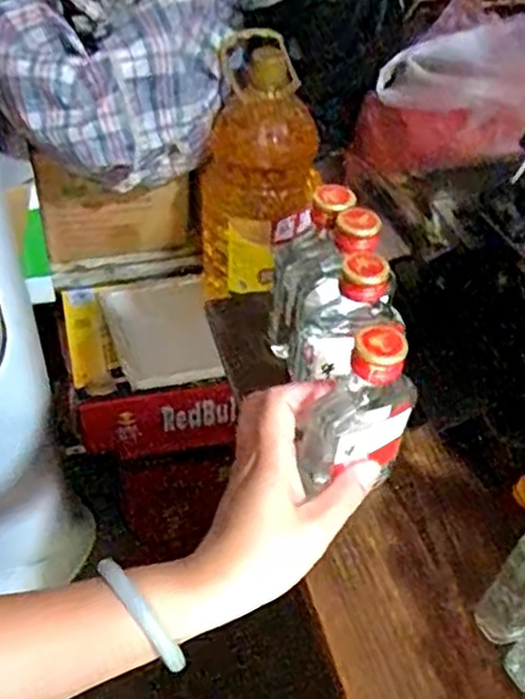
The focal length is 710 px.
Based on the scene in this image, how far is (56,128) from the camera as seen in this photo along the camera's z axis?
86.3 cm

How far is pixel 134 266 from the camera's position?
120.5 cm

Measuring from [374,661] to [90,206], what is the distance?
92.7 cm

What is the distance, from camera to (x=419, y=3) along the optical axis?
39.98 inches

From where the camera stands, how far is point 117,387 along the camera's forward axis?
98.9cm

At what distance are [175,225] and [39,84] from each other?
1.194 ft

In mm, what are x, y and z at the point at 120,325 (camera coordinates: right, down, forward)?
(-217, -28, 1095)

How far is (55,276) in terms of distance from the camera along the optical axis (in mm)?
1187

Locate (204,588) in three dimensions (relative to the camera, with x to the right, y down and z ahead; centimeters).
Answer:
(-3.3, 13.7, 38.6)

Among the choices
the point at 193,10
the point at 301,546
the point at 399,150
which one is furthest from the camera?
the point at 399,150

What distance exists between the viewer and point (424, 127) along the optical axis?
3.300ft

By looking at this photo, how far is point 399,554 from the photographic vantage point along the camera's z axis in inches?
16.73

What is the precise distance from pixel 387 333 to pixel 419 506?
0.446 ft

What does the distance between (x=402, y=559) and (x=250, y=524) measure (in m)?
0.10

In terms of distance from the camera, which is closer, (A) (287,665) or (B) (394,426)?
(B) (394,426)

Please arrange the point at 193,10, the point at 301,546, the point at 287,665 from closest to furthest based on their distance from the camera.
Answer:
the point at 301,546 → the point at 287,665 → the point at 193,10

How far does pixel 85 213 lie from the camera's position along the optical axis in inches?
45.46

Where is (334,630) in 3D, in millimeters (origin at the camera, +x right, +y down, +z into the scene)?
(41, 160, 384)

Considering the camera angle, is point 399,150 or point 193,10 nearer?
point 193,10

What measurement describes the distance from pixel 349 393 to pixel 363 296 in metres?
0.06

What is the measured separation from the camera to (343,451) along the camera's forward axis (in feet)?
1.34

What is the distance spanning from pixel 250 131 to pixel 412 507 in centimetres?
65.2
